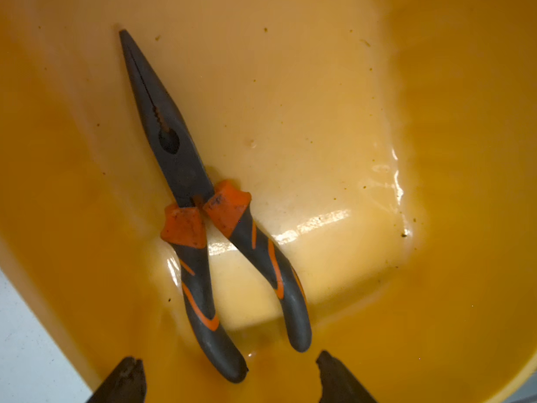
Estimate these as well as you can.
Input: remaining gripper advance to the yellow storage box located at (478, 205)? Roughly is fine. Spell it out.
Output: Four centimetres
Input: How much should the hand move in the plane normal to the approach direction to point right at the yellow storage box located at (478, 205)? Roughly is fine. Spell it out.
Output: Ten centimetres right / four centimetres up
